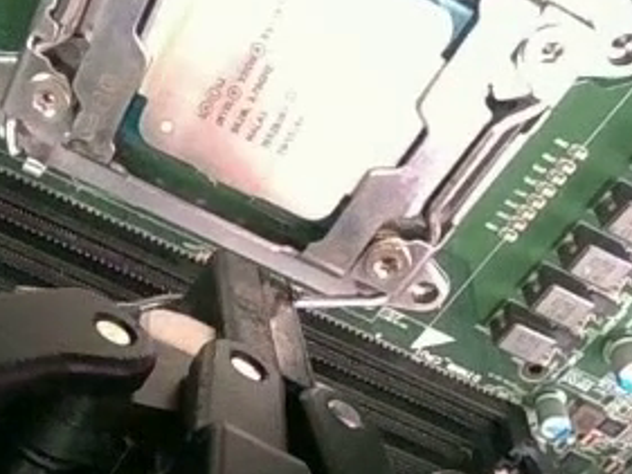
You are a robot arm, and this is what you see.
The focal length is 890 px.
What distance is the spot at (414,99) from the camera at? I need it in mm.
The depth is 158 mm.
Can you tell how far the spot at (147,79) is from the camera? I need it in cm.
About 15.4 cm from the camera.
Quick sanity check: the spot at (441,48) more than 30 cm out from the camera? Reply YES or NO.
NO
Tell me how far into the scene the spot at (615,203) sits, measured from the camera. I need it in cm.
Close to 17.3 cm.
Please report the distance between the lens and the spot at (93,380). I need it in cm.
The spot at (93,380) sits about 9.9 cm away.
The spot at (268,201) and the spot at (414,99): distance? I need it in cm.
approx 3.1 cm
